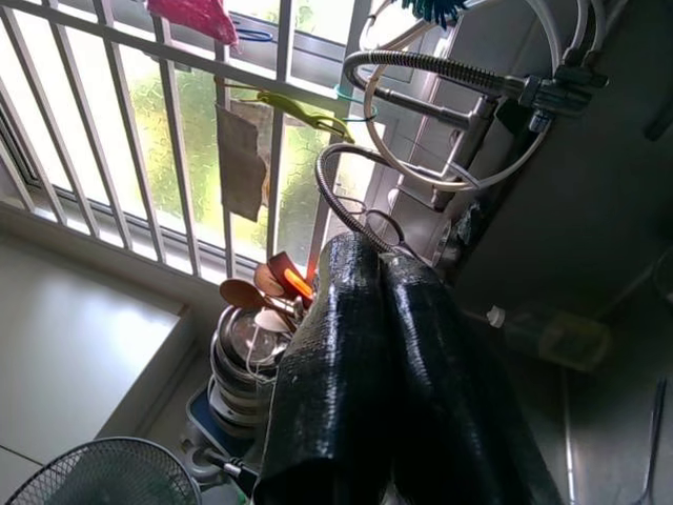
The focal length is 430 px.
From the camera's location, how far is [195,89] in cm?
78.7

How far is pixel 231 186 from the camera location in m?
0.859

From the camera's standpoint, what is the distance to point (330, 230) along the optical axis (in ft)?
2.746

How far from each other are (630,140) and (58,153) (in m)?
1.061

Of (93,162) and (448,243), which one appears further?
(93,162)

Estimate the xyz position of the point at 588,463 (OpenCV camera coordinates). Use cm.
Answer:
(31.0, 27.8, 54.7)

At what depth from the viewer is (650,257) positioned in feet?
1.828

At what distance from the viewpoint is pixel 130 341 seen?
1120 millimetres

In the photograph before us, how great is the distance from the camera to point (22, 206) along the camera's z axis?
115.8 cm

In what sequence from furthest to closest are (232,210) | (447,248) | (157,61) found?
(232,210) > (157,61) > (447,248)

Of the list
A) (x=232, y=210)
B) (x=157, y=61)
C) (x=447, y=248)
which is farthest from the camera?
(x=232, y=210)

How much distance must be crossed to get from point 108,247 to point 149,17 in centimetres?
66.0

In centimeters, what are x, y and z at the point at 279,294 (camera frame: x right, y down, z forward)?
(-14.1, 10.4, 92.6)

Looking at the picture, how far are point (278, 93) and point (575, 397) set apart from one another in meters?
0.634

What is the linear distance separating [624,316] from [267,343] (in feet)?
2.166

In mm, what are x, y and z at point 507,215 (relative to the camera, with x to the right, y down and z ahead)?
(226, -43, 595)

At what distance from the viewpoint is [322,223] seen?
0.801 m

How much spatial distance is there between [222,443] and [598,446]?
0.883 meters

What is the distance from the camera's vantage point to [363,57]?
46.9cm

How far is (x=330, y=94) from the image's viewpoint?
66.9 cm

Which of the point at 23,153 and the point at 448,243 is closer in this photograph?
the point at 448,243

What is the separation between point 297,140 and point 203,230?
1.465ft

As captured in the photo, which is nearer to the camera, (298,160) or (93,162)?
(298,160)
